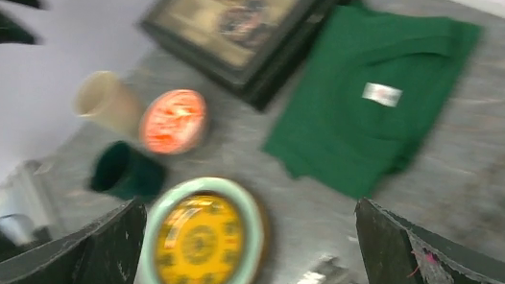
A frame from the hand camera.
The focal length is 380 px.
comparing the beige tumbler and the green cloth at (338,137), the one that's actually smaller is the beige tumbler.
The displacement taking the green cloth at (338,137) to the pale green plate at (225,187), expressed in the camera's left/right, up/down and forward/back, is 152 mm left, 69 mm down and 37 mm forward.
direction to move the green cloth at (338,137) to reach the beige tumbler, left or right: left
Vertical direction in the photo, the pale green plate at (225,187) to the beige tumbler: up.
